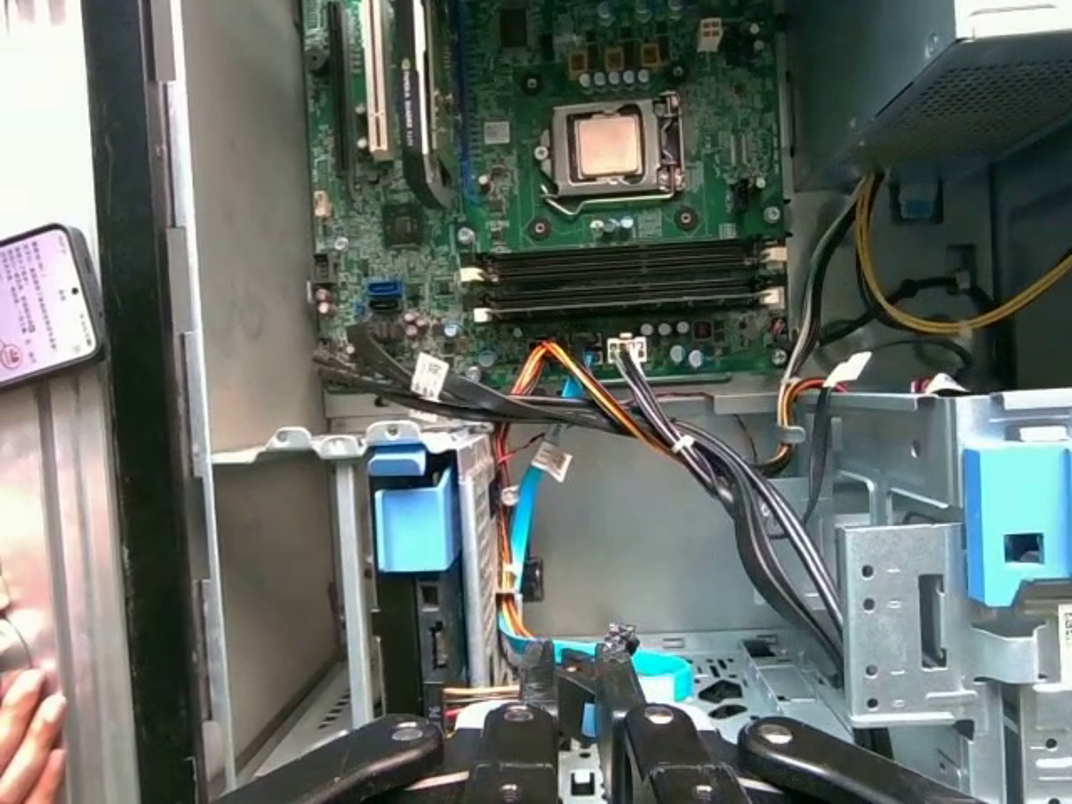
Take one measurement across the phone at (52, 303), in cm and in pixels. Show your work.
Actual size ~ 8.2 cm
Edges: (52, 223), (52, 371)
Size in pixels = 371 - 223 = 148 px
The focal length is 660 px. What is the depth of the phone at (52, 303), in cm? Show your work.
Depth = focal length * actual size / size in pixels = 660 * 8.2 / 148 = 36.6 cm
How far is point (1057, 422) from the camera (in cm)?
18.7
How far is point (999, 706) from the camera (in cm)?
19.6
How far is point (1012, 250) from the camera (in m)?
0.323
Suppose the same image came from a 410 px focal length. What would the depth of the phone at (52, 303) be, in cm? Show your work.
Depth = focal length * actual size / size in pixels = 410 * 8.2 / 148 = 22.7 cm
